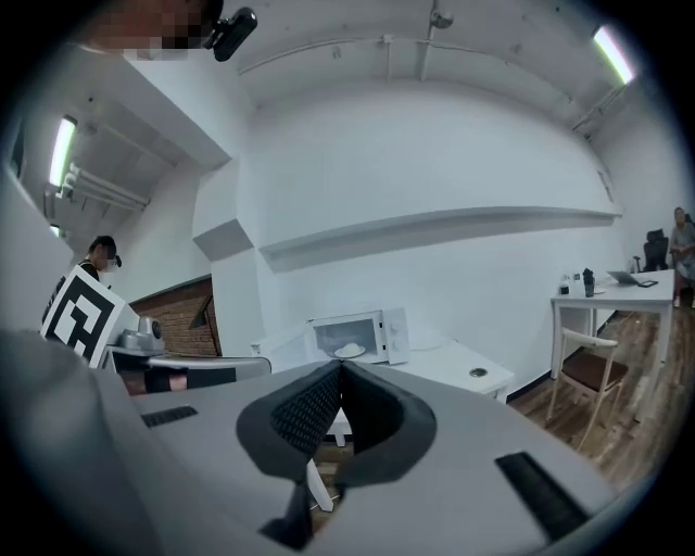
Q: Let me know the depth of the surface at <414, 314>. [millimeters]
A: 949
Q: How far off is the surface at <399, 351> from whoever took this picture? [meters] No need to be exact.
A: 0.64
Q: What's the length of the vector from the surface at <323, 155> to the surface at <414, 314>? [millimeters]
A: 1198
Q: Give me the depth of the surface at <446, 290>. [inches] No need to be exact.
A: 37
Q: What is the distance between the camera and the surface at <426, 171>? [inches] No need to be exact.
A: 34
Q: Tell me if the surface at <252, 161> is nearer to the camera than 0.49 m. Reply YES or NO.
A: NO
